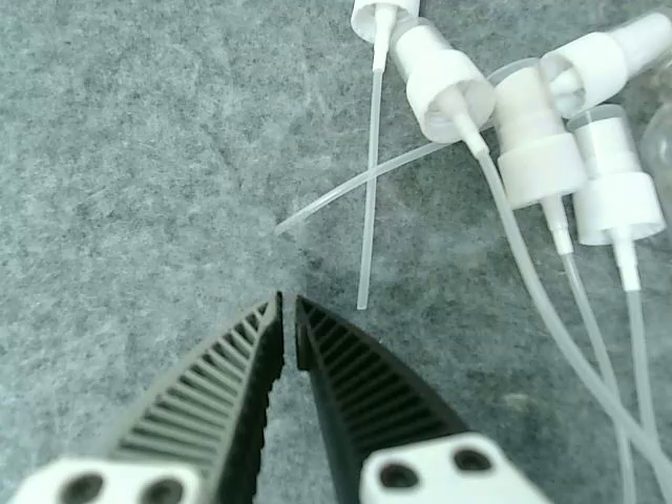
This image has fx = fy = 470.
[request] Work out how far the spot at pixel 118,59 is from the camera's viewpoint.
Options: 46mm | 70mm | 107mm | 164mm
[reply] 164mm
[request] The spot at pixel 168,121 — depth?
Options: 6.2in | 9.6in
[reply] 6.2in
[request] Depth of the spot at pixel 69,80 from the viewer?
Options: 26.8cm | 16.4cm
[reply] 16.4cm
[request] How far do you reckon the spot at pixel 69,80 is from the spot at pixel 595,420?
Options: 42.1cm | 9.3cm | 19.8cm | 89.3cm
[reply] 19.8cm
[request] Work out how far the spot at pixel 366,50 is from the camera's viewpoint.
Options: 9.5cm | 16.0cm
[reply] 16.0cm
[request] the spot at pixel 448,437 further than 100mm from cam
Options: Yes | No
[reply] No
